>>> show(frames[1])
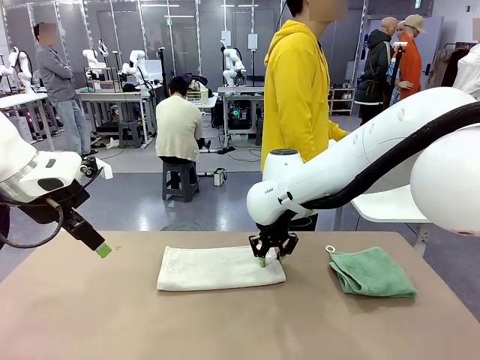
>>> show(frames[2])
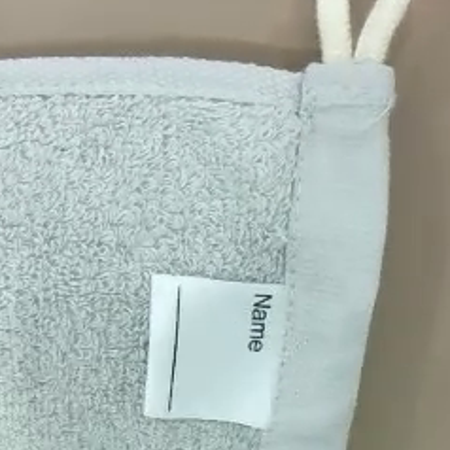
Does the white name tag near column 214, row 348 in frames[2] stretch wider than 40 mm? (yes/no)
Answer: No
